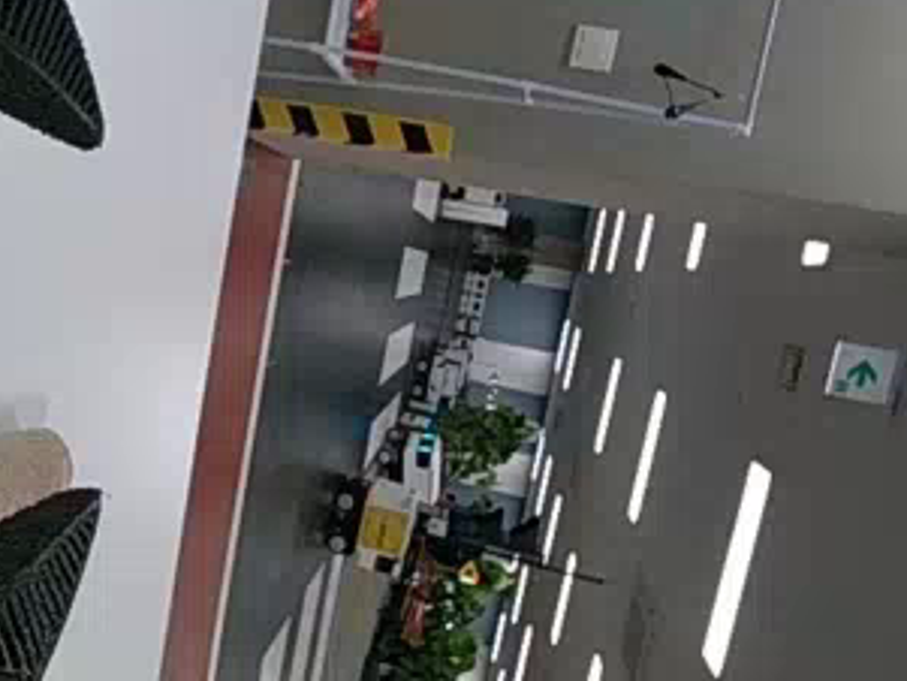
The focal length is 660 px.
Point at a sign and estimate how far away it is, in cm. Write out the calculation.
Pixel: (863, 366)
Edges: (858, 398), (868, 348)
Size in the image = √((868 - 858)² + (398 - 348)²) = 51 px
True size ≈ 20.8 cm
Distance from the camera = focal length × true size / size in the image = 660 × 20.8 / 51 = 269.2 cm
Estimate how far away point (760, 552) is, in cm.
354.6
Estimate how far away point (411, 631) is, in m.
10.52
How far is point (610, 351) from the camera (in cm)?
897.8
